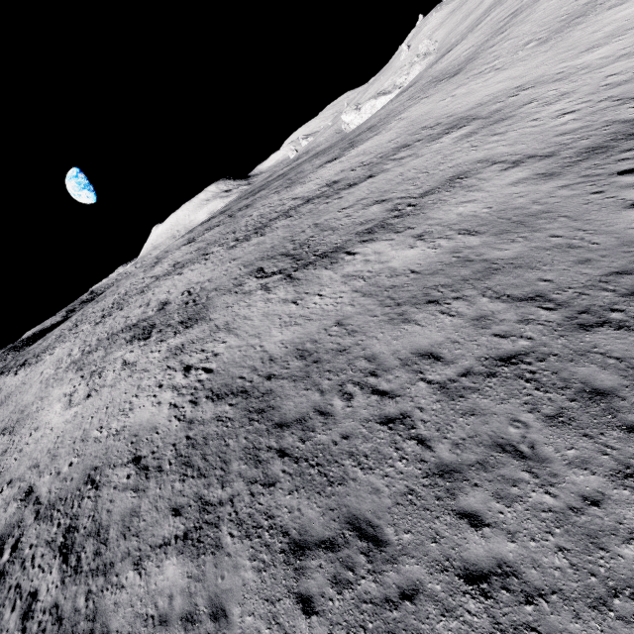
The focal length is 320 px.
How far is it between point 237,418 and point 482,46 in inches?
2317

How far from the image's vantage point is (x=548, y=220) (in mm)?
13984

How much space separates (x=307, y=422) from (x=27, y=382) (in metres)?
49.3

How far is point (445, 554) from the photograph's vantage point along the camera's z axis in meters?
6.68

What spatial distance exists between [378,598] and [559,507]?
4155mm

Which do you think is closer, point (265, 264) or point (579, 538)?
point (579, 538)

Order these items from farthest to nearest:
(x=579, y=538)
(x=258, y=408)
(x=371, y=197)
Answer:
(x=371, y=197) → (x=258, y=408) → (x=579, y=538)

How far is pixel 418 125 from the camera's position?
36406 millimetres

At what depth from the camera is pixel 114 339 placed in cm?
3372

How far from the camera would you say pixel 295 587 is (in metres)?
7.41

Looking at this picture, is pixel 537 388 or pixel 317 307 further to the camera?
pixel 317 307

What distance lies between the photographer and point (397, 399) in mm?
10234

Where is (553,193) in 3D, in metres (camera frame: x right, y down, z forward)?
(11.44, -5.97, 15.34)

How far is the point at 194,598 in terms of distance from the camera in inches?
325

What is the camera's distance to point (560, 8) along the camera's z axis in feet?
117

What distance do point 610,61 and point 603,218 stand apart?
68.4 ft

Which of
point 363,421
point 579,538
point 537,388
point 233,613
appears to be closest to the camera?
point 579,538

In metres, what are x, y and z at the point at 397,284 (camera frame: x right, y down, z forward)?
(3.89, -1.55, 15.29)

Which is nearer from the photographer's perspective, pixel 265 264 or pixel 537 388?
pixel 537 388

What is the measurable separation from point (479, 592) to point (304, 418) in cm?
661

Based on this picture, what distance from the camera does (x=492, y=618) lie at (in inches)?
224

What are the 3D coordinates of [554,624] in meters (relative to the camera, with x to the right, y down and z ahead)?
(4.00, 5.18, 5.34)

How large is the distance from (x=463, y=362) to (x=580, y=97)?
2415 centimetres
